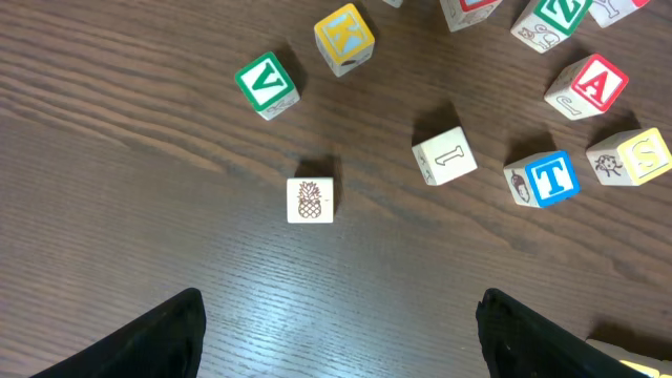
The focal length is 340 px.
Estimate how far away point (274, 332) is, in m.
0.258
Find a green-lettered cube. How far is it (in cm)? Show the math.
Position in the image: (267, 85)
Edge pixels: (252, 63), (283, 109)
Apparent span = sqrt((283 - 252)^2 + (109 - 63)^2) = 55 px
Actual span ≈ 3.6 cm
Depth = focal length * actual span / apparent span = 340 * 3.6 / 55 = 22.3 cm
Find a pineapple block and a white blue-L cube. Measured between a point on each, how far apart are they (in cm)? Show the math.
Pineapple block: at (309, 190), depth ≈ 22.4 cm
White blue-L cube: at (542, 180), depth ≈ 22.4 cm
Offset in the image plane ≈ 15.4 cm
Depth offset = 22.4 - 22.4 = 0.0 cm
Distance = sqrt(offset in the image plane^2 + depth offset^2) = sqrt(15.4^2 + 0.0^2) = 15.4 cm
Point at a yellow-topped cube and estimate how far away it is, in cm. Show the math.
Position in the image: (343, 37)
Edge pixels: (322, 53), (366, 26)
Apparent span = sqrt((366 - 322)^2 + (53 - 26)^2) = 52 px
Actual span ≈ 3.3 cm
Depth = focal length * actual span / apparent span = 340 * 3.3 / 52 = 21.6 cm
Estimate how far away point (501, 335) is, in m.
0.080
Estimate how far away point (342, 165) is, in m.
0.254
